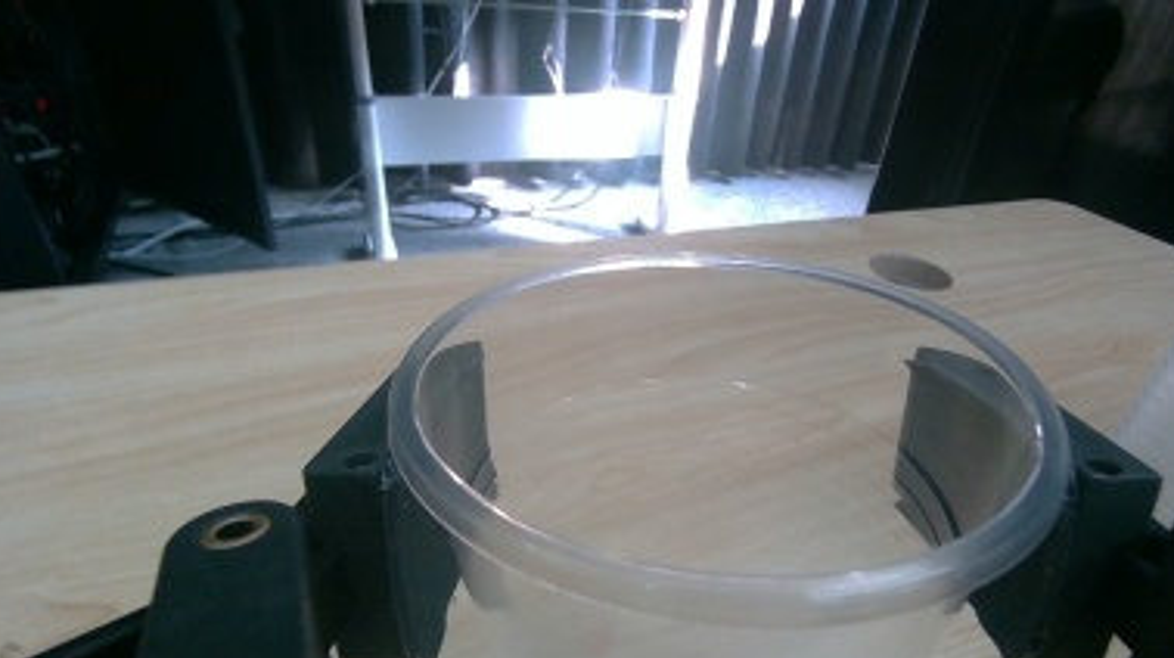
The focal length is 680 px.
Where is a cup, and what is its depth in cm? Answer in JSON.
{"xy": [718, 594], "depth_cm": 5.6}
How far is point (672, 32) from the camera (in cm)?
188.7
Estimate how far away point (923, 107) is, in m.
1.33
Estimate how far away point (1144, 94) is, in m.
1.22
